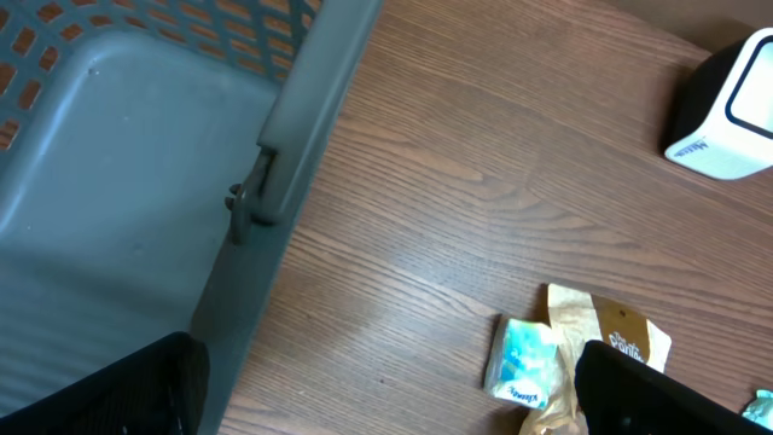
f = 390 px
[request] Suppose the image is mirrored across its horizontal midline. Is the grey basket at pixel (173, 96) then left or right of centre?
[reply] left
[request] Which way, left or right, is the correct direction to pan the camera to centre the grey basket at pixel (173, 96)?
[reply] left
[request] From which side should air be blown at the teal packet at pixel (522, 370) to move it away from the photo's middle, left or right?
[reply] left
